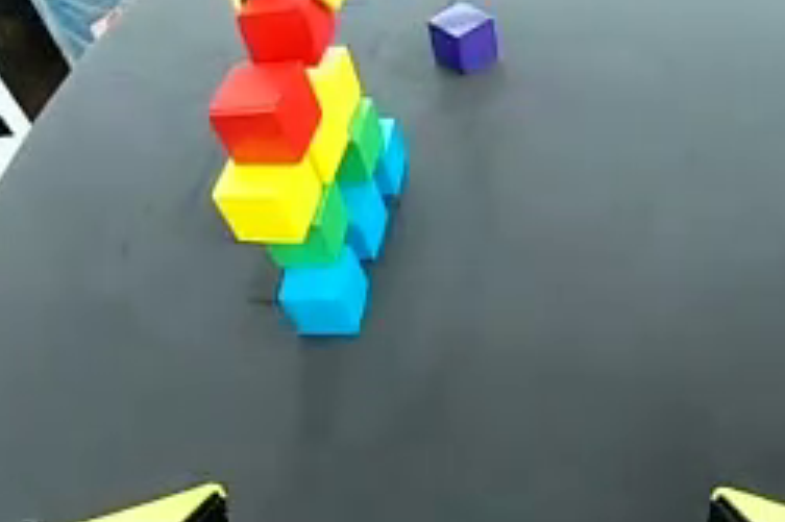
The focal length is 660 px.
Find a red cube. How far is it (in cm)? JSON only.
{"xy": [264, 104], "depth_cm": 22.7}
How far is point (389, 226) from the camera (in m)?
0.340
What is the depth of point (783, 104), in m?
0.359
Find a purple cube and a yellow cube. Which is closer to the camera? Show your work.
Purple cube: at (458, 32), depth ≈ 38.6 cm
Yellow cube: at (270, 204), depth ≈ 24.4 cm
Compare the depths: 24.4 < 38.6
Closer to the camera: yellow cube
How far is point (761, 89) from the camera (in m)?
0.368
